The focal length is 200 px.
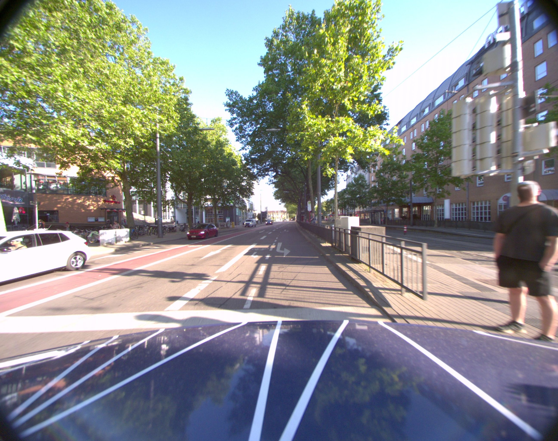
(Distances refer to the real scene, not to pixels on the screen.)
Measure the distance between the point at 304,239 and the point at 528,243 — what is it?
12.8 m

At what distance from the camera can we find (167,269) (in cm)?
719

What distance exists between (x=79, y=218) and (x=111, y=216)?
7.19m

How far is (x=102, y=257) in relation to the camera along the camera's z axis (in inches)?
400

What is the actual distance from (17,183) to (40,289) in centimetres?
4524

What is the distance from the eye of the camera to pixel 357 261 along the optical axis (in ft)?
19.7

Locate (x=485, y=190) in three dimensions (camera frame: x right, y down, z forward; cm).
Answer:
(3023, -478, 2876)

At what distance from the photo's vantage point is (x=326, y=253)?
8.24 m

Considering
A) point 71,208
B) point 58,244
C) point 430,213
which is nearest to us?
point 58,244

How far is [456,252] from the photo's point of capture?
29.1 ft

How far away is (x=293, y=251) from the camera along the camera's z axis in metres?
9.69

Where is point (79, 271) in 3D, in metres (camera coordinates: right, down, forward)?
(-7.09, 1.72, 6.93)

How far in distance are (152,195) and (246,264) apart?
738 inches

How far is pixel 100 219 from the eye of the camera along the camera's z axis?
37.2 meters

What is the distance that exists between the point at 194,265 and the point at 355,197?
45.6 m

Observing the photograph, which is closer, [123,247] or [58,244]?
[58,244]

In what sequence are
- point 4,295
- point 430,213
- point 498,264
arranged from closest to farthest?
point 498,264
point 4,295
point 430,213

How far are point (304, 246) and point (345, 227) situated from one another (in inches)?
156

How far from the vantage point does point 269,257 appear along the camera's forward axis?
8.61 meters

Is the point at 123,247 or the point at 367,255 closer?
the point at 367,255

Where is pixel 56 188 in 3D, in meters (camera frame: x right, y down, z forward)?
(-38.11, -5.76, 33.46)

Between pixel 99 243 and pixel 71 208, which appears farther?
pixel 71 208

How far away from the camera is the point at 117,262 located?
8.73 m
